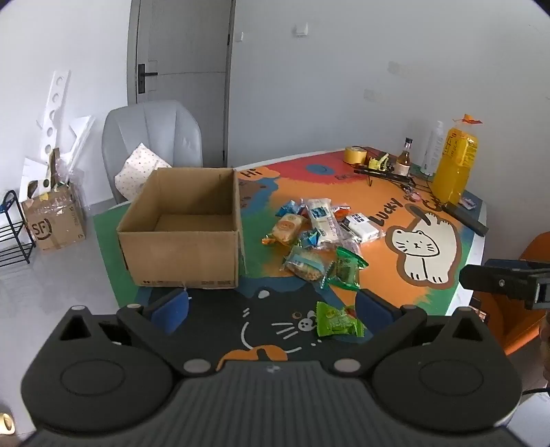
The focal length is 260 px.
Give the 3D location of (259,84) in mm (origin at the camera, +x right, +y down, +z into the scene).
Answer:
(-95, -1081, 1687)

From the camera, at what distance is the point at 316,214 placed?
0.478 m

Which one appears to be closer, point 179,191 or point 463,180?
point 179,191

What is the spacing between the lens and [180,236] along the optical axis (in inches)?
11.19

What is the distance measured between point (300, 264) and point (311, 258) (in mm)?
26

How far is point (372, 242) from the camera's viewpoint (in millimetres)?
476

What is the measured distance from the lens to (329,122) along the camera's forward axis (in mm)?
1352

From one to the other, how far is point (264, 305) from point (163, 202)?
0.287 meters

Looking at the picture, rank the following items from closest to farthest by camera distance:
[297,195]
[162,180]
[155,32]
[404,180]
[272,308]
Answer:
[272,308]
[162,180]
[297,195]
[404,180]
[155,32]

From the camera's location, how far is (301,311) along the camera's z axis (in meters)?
0.330

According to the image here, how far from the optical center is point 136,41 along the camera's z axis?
127.8cm

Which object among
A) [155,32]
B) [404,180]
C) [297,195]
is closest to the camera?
[297,195]

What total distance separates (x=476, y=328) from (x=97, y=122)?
2.071m

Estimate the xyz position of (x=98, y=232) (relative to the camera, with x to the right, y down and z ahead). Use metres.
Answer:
(-0.344, 0.006, 0.423)

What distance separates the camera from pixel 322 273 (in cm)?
37.2

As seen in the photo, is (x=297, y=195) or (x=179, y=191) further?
(x=297, y=195)

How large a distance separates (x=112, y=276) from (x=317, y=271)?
0.317 meters

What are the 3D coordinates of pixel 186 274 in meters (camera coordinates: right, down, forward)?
(-0.112, 0.058, 0.320)

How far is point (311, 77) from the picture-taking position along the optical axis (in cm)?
132.4

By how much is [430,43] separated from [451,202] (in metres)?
0.748

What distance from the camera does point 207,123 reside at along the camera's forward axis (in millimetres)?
2057

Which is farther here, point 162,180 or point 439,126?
point 439,126

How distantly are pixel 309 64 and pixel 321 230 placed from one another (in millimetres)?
1314
